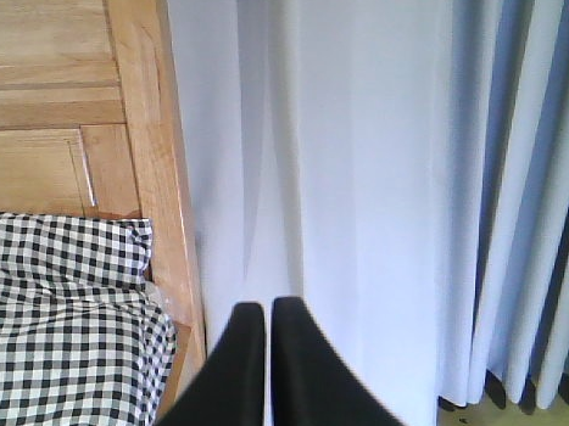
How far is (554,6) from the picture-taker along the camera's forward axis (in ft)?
3.028

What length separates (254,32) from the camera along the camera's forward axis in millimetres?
885

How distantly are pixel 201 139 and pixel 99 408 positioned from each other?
440mm

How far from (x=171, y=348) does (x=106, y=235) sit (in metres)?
0.186

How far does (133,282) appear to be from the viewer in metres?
0.867

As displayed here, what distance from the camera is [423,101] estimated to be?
89.5 cm

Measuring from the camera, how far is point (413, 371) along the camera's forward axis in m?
1.070

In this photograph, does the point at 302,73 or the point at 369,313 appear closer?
the point at 302,73

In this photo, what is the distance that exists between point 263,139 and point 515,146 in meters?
0.423

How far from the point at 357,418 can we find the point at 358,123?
2.827ft

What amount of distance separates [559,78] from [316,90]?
433 mm

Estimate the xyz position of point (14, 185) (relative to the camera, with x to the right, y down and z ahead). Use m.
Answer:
(-0.389, -0.039, 0.862)

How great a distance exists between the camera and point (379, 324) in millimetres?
1040

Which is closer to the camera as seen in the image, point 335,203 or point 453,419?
point 335,203

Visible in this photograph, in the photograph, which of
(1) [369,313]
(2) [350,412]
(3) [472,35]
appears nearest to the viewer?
(2) [350,412]

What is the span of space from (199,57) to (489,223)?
1.954 feet

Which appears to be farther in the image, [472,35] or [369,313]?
[369,313]

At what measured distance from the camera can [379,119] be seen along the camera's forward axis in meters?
0.913

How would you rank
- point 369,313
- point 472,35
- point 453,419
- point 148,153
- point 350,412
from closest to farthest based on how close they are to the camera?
point 350,412 < point 148,153 < point 472,35 < point 369,313 < point 453,419

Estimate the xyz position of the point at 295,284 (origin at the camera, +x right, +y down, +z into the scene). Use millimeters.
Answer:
(18, 116, 985)

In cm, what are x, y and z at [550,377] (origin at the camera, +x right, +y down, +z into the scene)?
(53.3, 33.1, 125.9)

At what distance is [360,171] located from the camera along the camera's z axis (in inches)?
37.29

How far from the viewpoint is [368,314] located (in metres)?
1.035
